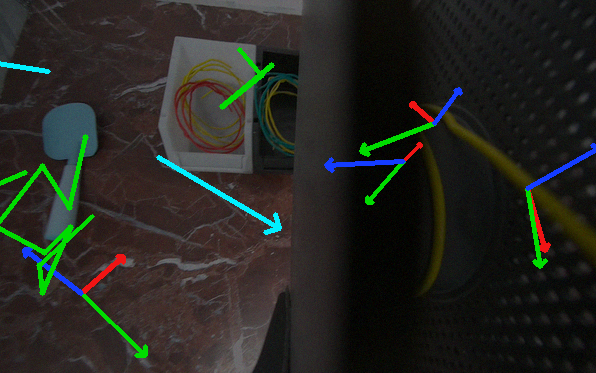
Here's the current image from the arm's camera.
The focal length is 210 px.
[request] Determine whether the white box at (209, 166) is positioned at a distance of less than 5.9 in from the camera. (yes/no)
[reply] no
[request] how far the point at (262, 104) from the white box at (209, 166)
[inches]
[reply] 4.6
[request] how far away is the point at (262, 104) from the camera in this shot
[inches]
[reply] 11.9
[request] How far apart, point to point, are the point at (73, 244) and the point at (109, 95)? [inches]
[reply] 9.1
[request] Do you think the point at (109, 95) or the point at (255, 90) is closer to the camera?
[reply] point at (255, 90)
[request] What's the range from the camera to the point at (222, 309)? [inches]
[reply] 12.0
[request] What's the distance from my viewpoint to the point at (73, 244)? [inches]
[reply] 11.9
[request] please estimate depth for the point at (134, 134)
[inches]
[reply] 13.8
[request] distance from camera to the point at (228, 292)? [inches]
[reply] 12.3
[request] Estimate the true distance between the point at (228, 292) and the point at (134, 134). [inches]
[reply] 11.3
